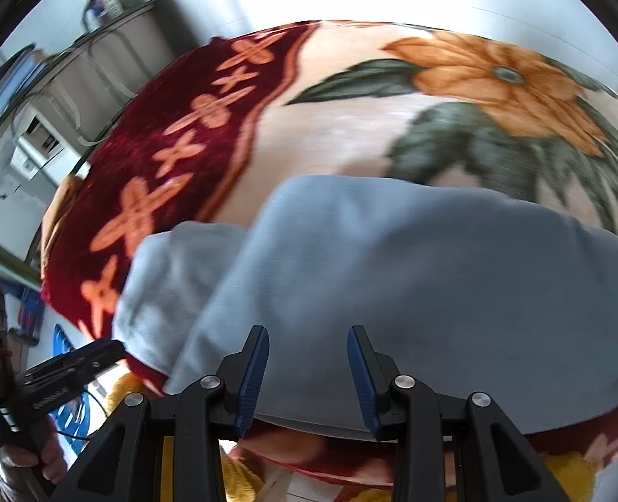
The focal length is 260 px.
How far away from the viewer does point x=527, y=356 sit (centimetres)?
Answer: 14.0 centimetres
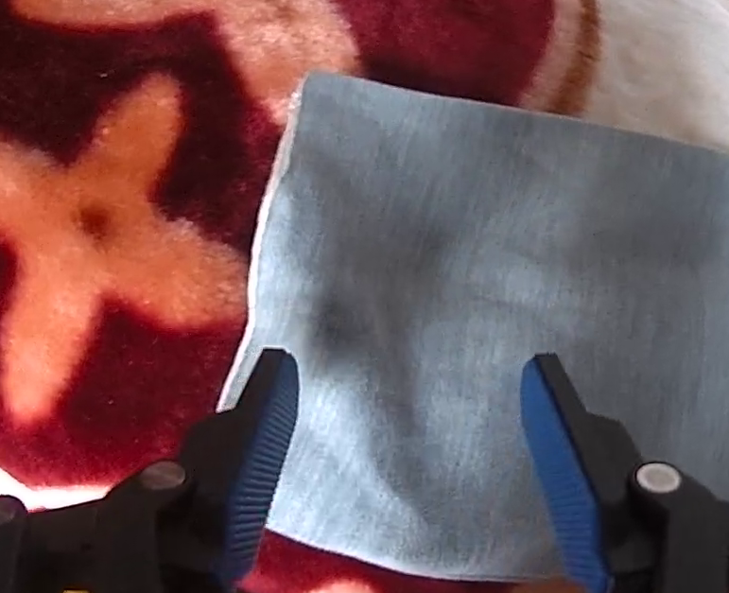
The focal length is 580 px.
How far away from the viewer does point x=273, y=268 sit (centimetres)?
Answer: 16.0 centimetres
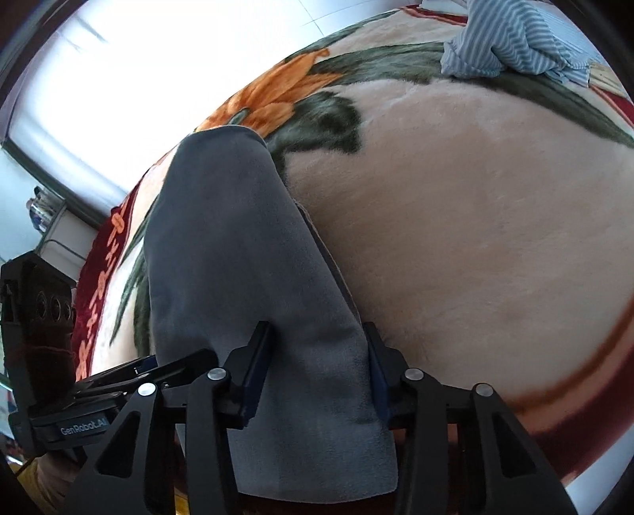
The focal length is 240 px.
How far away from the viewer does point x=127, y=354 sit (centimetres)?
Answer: 23.7 centimetres
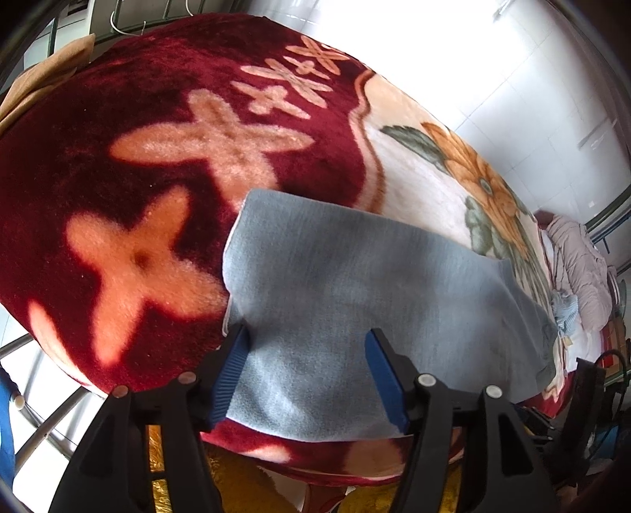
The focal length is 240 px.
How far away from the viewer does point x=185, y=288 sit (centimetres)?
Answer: 11.2 centimetres
